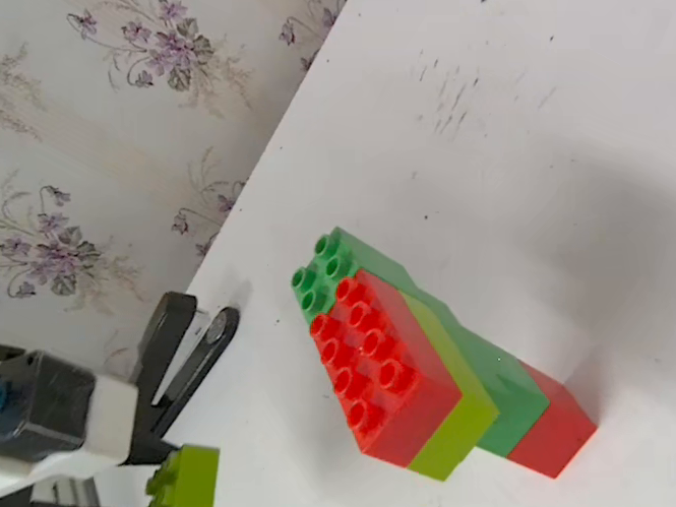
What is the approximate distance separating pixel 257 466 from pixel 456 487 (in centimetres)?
20.1

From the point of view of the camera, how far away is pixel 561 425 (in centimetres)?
29.1

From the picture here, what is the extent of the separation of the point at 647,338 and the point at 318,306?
15.5 cm

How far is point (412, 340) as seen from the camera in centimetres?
23.1

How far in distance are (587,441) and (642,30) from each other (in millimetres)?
230

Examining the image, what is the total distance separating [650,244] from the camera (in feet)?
1.05

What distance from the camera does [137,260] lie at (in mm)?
806

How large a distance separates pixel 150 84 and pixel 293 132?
6.38 inches

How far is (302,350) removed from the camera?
53.0 cm

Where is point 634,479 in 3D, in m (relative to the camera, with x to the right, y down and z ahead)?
(0.130, 0.092, 0.275)

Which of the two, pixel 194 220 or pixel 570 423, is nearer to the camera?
pixel 570 423

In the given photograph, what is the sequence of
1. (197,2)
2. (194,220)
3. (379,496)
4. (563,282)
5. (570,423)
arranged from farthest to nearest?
(194,220) → (197,2) → (379,496) → (563,282) → (570,423)

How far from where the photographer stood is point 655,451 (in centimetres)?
27.3

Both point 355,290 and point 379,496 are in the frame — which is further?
point 379,496

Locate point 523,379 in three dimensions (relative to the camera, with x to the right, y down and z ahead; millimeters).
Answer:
(81, 51, 284)

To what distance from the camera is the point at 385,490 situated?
15.58 inches

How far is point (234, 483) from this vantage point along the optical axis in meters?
0.53

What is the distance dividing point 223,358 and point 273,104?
0.31 meters

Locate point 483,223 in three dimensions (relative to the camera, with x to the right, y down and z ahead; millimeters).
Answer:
(95, -18, 427)

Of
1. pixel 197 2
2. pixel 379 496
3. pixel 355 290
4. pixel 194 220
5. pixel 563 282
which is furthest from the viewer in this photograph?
pixel 194 220

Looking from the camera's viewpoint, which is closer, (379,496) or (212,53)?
(379,496)

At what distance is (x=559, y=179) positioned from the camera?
0.39 meters

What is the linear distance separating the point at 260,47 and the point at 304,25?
5.5 centimetres
